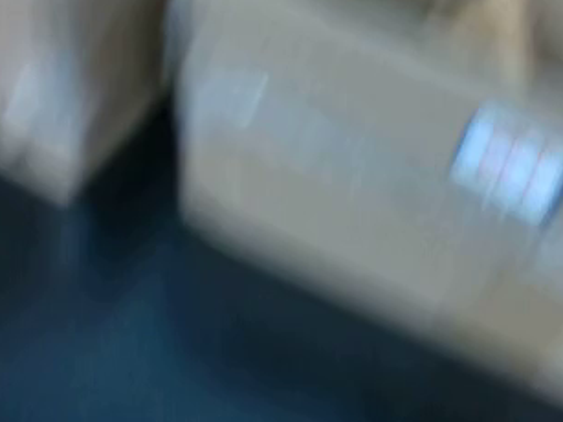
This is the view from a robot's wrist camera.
[INFO] estimated 3D distance, the spot at pixel x=549, y=50 to the spot at pixel x=242, y=68 (cm): 21.5
[INFO] depth to the spot at pixel x=364, y=184 (cm): 42.3
[INFO] lens-to-spot at pixel x=275, y=134 distance (cm): 42.7
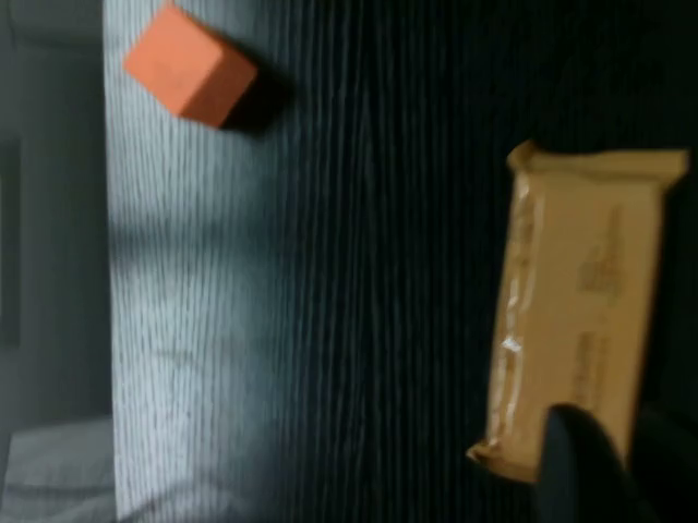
[INFO] estimated 3D distance, the spot at pixel x=273, y=136 to the spot at pixel x=297, y=348 (cm): 10.2
[INFO] depth to the spot at pixel x=429, y=41 (cm): 29.4
[INFO] lens-to-spot at pixel x=362, y=124 distance (cm): 30.2
